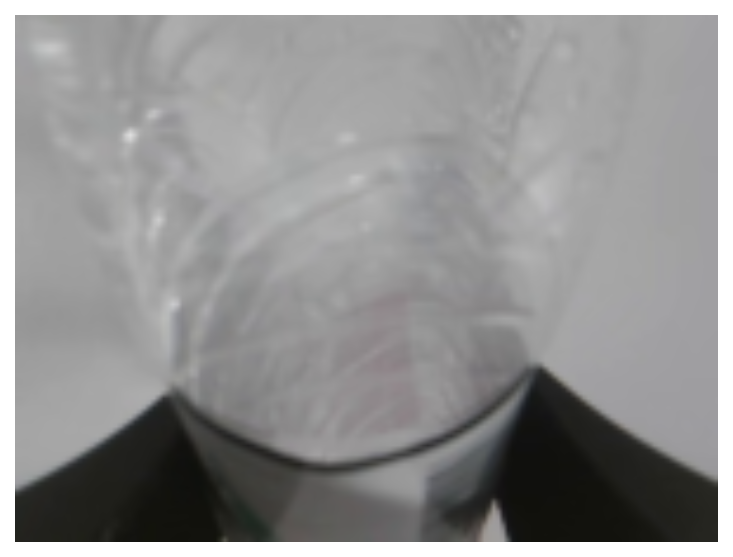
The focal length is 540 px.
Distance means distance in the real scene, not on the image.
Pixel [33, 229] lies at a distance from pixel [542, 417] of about 202 mm.
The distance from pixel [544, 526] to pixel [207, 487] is 53 mm.
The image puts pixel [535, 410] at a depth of 87 mm.
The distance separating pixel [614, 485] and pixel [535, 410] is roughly 21 mm.
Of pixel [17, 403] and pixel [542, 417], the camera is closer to pixel [542, 417].
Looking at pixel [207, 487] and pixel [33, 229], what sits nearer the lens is pixel [207, 487].
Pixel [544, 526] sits 81 mm from the camera.
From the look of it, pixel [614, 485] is 67 mm from the camera.
